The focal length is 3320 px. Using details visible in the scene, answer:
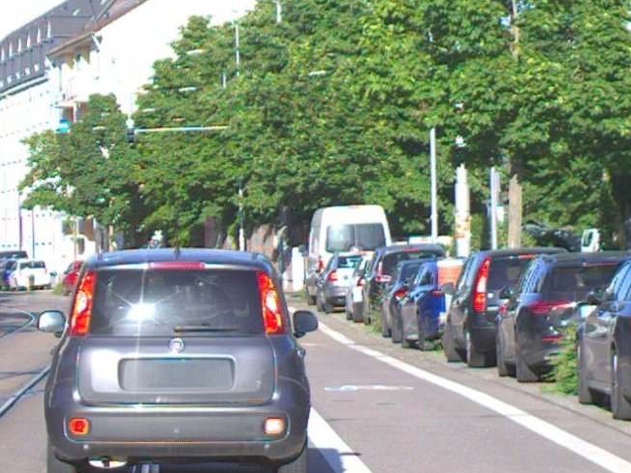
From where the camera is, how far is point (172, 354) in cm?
1930

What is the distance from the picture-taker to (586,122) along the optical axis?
1927 inches

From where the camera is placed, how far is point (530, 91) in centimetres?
4734

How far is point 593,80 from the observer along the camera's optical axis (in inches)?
1878

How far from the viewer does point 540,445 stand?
26228mm

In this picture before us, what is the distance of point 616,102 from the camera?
156ft

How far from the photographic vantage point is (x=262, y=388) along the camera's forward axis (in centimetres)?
1929

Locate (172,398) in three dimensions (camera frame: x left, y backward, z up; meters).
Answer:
(0.83, -19.28, -0.94)

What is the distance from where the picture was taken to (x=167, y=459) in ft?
63.5

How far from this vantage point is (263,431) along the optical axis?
756 inches

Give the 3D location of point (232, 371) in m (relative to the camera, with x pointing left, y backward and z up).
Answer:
(0.48, -19.27, -0.78)

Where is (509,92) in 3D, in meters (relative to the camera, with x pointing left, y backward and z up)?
(-2.76, -47.36, 2.04)
